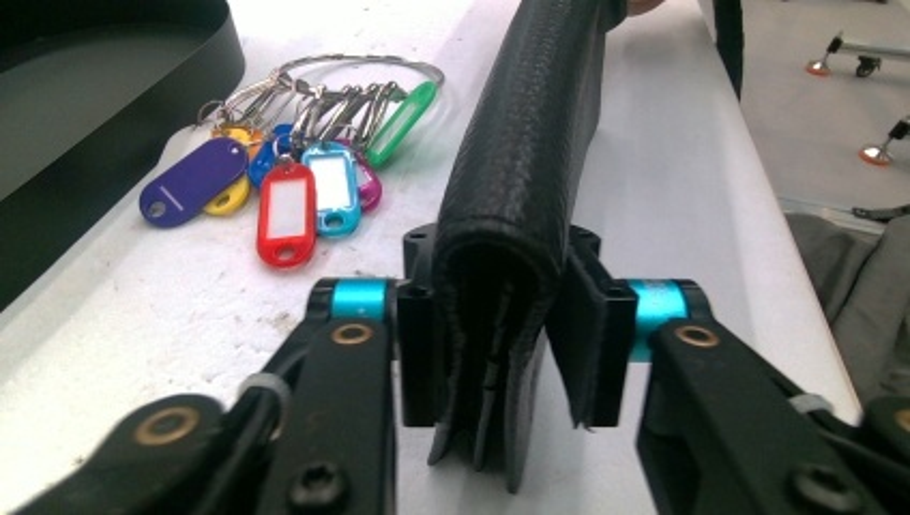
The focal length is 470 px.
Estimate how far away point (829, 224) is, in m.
0.302
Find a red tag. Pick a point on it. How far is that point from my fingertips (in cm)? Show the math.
Where the fingertips would meet: at (494, 288), depth ≈ 11.4 cm
Red tag: at (286, 241), depth ≈ 17.3 cm
Forward = object depth − fingertip depth = 17.3 − 11.4 = 5.9 cm
Right of the fingertips ≈ -7.2 cm
Down from the fingertips ≈ -1.3 cm
Straight-line distance = √(forward² + right² + down²) = √(5.9² + (-7.2)² + (-1.3)²) = 9.4 cm
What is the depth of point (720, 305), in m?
0.167
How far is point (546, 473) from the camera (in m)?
0.128
